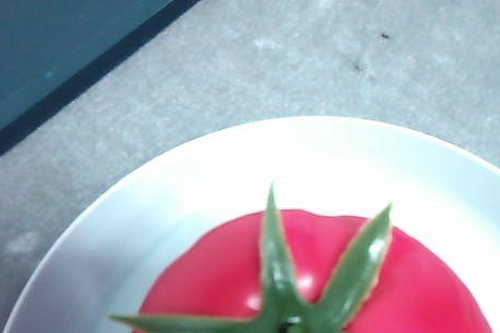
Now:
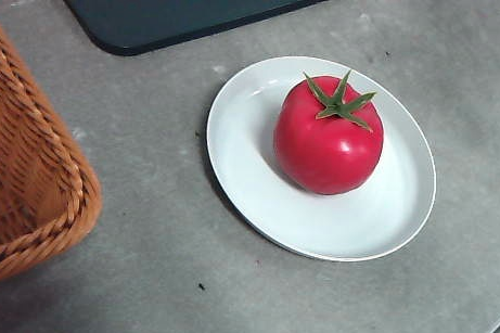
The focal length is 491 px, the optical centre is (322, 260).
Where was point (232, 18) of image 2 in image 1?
[27, 107]
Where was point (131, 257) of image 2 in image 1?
out of view
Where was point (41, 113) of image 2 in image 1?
out of view
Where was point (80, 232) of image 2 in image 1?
out of view
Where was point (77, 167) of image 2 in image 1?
out of view
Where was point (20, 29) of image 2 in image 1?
out of view
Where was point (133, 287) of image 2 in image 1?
out of view
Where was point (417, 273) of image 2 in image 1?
out of view
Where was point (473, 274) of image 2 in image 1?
out of view
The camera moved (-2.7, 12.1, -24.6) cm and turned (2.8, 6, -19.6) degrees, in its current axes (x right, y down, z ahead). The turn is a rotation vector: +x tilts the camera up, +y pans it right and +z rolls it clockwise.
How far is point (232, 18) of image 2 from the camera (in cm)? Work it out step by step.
Same point in image 1: (27, 107)
Lens distortion: small
Without the rotation = (27, 107) rotated by (-2.8, -6, 19.6) degrees = (30, 21)
Disparity in x = 30 - 232 = -202 px
Pixels from centre = 30 - 322 = -292 px
Depth = (focal length * move right - pixels from centre * move ahead) / disparity = (491 * (-2.7) - (-292) * (-24.6)) / (-202) = (-1325.7 - 7183.2) / (-202) = -8508.9 / (-202) = 42.1 cm
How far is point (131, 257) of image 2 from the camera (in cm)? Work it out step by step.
Same point in image 1: out of view, so can't triangulate
Estimated depth: about 31.8 cm
